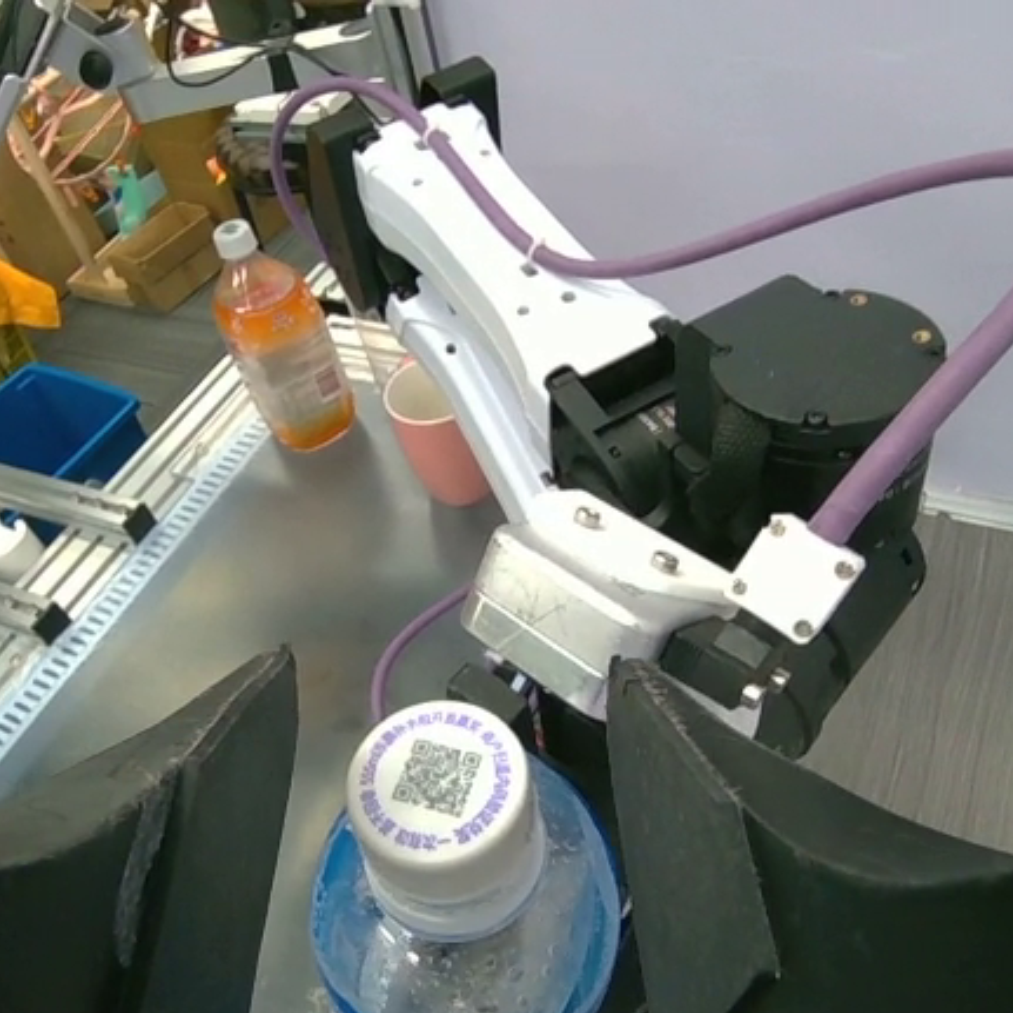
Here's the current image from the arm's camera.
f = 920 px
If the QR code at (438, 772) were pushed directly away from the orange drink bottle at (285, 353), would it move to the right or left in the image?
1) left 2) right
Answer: 2
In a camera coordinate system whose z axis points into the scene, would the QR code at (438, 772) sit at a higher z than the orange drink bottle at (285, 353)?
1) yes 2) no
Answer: 2
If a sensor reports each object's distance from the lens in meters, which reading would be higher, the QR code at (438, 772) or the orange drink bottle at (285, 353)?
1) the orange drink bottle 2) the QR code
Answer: 1
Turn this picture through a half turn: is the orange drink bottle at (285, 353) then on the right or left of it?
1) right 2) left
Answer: 1
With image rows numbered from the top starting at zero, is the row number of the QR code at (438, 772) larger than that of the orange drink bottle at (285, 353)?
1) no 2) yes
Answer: 2
